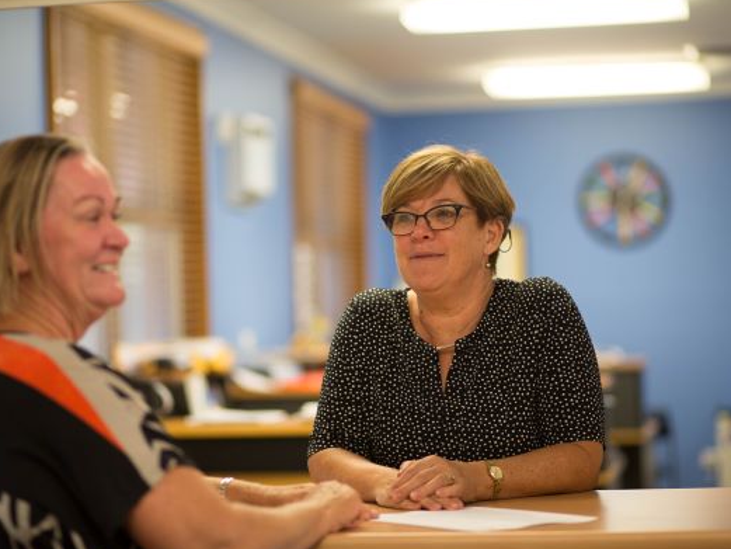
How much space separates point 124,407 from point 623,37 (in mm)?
7234

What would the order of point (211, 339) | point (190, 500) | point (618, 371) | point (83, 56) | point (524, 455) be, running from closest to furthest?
point (190, 500) < point (524, 455) < point (83, 56) < point (211, 339) < point (618, 371)

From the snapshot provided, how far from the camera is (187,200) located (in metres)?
6.83

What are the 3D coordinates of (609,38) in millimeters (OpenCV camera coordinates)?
(1529, -1477, 8519)

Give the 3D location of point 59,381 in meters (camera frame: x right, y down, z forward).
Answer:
(-0.38, 0.13, 1.67)

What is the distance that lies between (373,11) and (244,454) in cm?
342

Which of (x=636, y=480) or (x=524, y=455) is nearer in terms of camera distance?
(x=524, y=455)

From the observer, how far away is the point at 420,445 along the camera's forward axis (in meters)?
2.54

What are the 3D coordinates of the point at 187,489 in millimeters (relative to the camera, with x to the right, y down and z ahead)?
(-223, 269, 1694)

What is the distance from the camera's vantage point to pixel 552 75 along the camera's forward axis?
8944mm

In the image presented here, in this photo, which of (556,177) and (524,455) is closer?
(524,455)

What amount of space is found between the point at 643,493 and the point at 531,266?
863cm

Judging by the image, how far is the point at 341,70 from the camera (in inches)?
371

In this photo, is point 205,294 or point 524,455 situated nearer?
point 524,455

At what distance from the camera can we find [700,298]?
10.5m

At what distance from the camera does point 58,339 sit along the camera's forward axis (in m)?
1.74

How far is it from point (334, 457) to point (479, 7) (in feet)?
15.4

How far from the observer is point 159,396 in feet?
16.8

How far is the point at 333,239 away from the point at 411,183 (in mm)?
6920

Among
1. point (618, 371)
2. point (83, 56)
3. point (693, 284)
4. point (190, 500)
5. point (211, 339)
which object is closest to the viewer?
point (190, 500)

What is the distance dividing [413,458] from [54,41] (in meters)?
3.14

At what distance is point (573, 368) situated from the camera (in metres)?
2.53

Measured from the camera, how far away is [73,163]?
5.74ft
